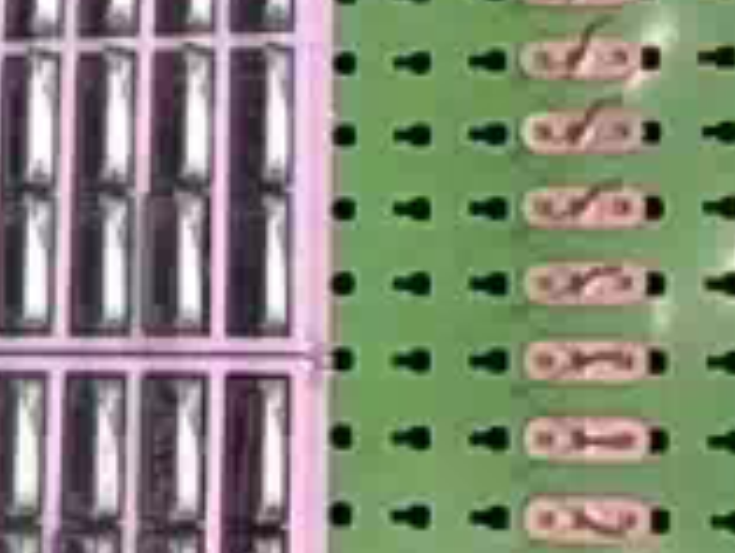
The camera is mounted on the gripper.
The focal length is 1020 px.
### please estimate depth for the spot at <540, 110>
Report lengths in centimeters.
Approximately 67.7 centimeters.

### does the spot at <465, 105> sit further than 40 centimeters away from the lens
Yes

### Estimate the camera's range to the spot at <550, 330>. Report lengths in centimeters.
About 65.6 centimeters from the camera.

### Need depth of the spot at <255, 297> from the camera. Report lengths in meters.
0.516 meters, roughly.

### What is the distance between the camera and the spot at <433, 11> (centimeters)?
It's roughly 69.0 centimeters from the lens.

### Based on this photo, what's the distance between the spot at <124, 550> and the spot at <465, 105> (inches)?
Around 14.3 inches.

